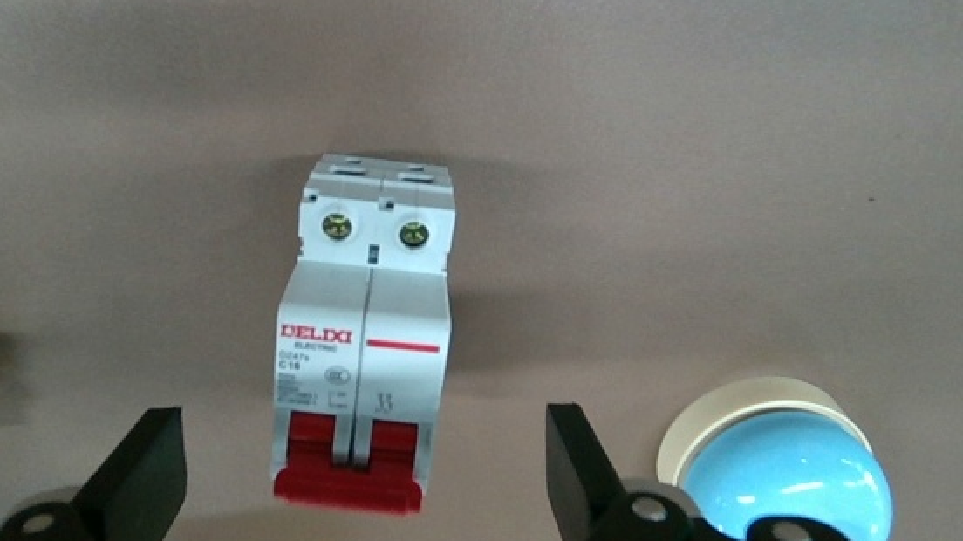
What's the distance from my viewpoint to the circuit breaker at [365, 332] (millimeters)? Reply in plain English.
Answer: The circuit breaker at [365, 332] lies at roughly 140 mm from the camera.
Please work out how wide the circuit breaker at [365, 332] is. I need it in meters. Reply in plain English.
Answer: To grasp the circuit breaker at [365, 332], the gripper must open about 0.035 m.
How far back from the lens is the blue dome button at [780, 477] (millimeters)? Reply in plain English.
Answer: The estimated depth of the blue dome button at [780, 477] from the camera is 191 mm.
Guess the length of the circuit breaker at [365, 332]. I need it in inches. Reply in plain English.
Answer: The estimated length of the circuit breaker at [365, 332] is 3.4 in.
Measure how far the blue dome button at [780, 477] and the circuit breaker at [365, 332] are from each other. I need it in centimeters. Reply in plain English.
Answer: As the crow flies, the blue dome button at [780, 477] to the circuit breaker at [365, 332] is 13.7 cm.
